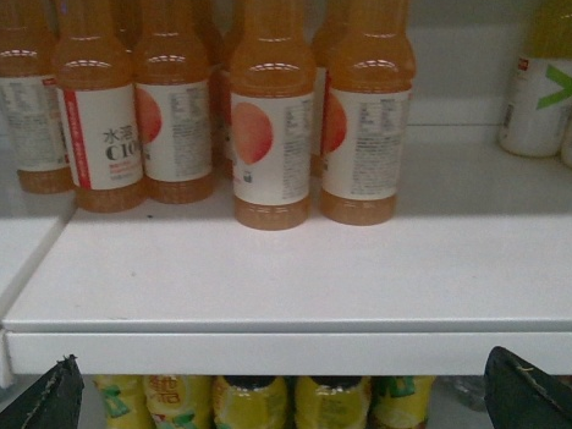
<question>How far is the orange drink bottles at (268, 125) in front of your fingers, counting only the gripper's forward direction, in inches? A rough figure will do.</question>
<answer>11</answer>
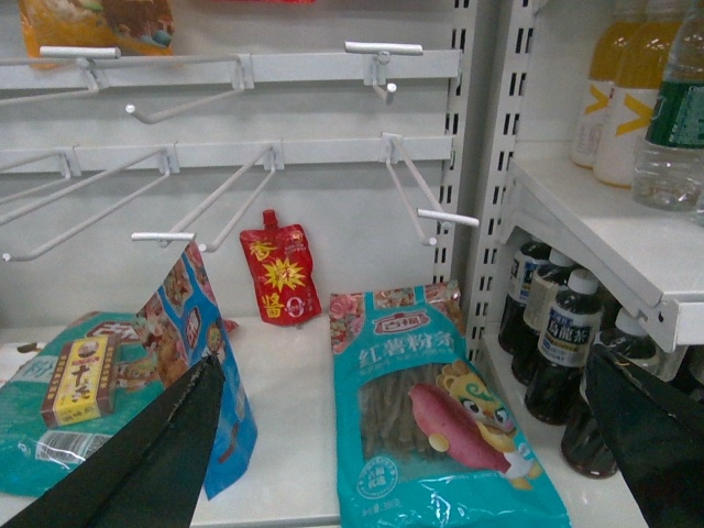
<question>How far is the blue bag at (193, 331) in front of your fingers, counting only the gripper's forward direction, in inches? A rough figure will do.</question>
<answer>10</answer>
